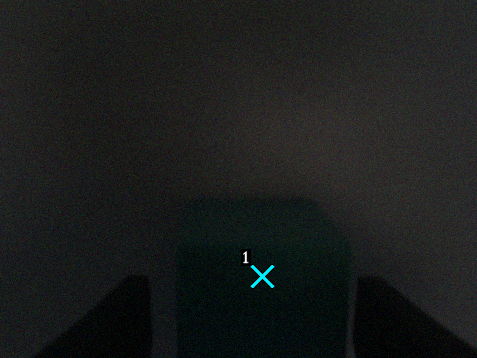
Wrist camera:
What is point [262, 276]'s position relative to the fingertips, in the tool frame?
0.1 inches to the right, 0.5 inches up, 0.5 inches back
